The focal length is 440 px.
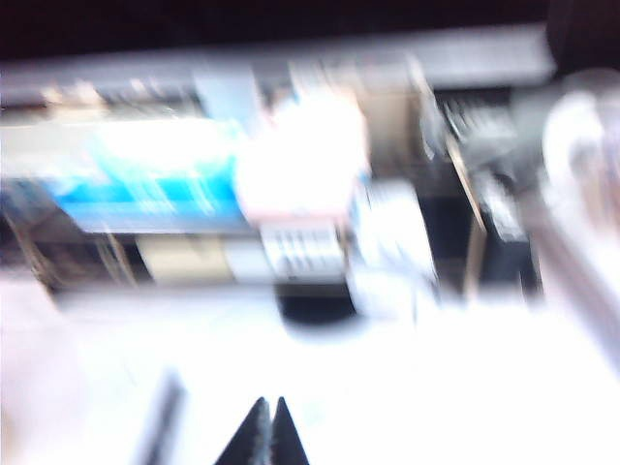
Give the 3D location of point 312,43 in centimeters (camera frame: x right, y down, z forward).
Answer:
(-0.4, -21.7, 51.1)

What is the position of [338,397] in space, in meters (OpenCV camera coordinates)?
(0.020, 0.141, 0.375)

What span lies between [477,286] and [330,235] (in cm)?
16.3

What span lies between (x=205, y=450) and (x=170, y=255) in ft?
0.684

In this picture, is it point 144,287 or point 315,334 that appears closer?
point 315,334

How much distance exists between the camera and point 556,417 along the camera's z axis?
344 millimetres

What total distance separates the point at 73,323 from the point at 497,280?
1.493ft

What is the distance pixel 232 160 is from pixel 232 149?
0.093 ft

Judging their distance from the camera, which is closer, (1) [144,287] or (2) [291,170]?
(2) [291,170]

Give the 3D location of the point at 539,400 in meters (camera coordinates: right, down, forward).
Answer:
(0.181, 0.137, 0.358)

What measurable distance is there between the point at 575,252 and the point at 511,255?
9.9 cm

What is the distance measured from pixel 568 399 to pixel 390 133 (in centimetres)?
32.5

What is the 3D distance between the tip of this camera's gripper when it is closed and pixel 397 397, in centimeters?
30.4

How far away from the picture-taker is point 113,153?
48.1 centimetres

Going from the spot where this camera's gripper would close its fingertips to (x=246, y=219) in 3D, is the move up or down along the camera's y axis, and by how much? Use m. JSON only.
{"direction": "up", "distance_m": 0.049}

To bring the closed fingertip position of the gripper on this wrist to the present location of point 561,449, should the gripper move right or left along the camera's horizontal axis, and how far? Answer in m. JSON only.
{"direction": "right", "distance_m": 0.187}

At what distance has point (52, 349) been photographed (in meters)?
0.453

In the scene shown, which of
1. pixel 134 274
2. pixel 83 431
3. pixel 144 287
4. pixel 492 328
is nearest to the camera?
pixel 83 431

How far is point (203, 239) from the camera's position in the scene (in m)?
0.465

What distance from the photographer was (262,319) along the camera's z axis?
0.470 metres

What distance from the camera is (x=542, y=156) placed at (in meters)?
0.505

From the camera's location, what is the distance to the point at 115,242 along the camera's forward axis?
1.531 ft

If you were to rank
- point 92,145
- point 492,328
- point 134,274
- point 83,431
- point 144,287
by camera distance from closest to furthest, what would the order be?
point 83,431, point 492,328, point 134,274, point 144,287, point 92,145

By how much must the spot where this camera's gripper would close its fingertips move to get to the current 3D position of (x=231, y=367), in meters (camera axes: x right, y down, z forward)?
(-0.070, 0.091, 0.317)

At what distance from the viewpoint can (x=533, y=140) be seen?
20.43 inches

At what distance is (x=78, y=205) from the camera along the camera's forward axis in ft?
1.475

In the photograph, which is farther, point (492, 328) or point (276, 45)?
point (276, 45)
